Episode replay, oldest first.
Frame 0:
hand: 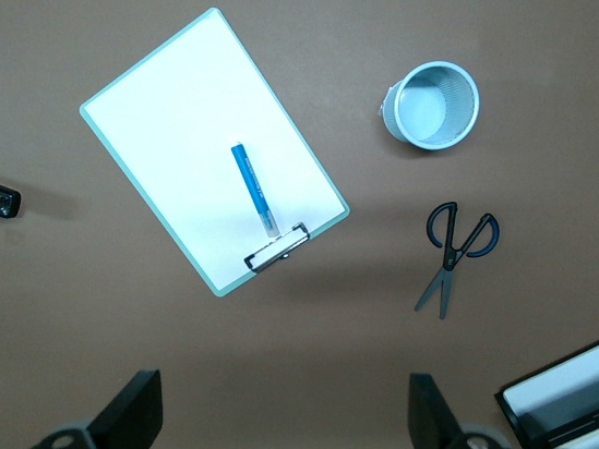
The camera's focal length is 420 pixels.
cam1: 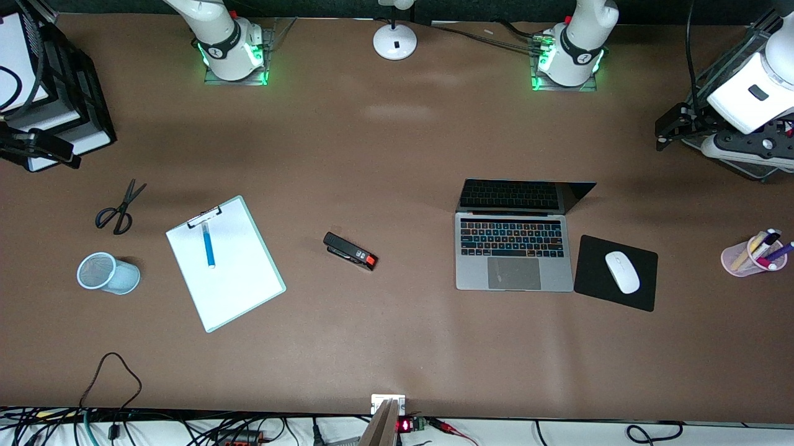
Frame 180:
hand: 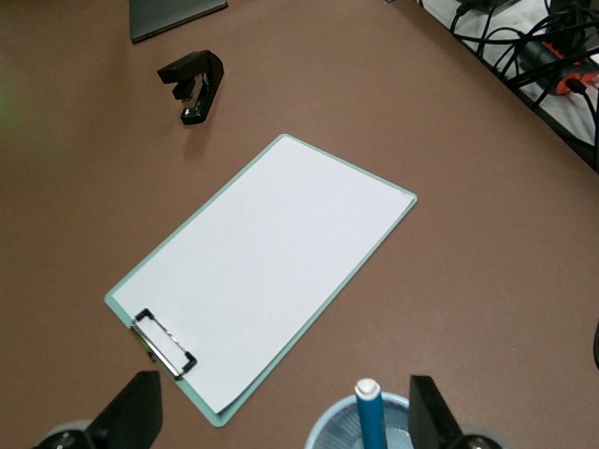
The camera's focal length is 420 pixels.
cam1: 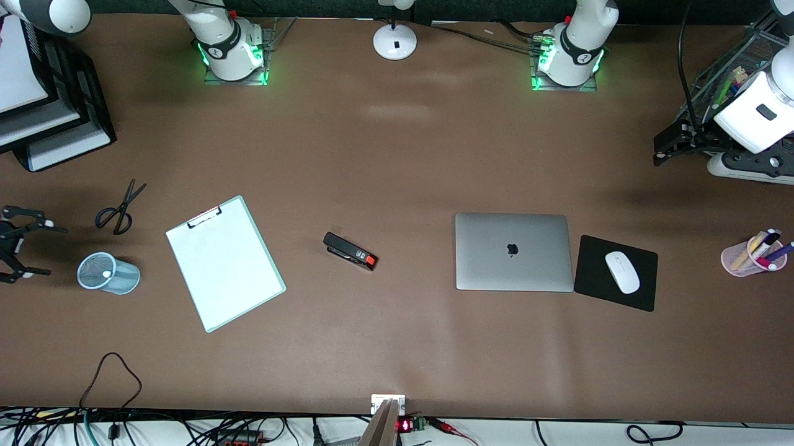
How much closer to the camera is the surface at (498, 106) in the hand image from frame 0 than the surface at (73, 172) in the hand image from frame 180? 13.6 cm
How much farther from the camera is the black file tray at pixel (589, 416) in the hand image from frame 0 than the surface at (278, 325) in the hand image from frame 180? 8.1 cm
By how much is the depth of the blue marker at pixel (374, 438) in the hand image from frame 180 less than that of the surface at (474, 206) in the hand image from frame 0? 29.9 cm
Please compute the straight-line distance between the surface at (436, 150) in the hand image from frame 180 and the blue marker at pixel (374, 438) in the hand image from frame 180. 34.9 cm
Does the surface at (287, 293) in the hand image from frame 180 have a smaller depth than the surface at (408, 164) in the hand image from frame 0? yep
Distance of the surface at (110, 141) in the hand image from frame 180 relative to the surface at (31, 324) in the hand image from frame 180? 31.3 cm
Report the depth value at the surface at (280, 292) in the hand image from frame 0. 58.9 cm
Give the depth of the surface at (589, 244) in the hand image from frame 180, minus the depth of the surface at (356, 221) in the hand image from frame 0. -18.6 cm
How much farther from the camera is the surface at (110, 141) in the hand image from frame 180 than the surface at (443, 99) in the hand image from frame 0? 16.9 cm
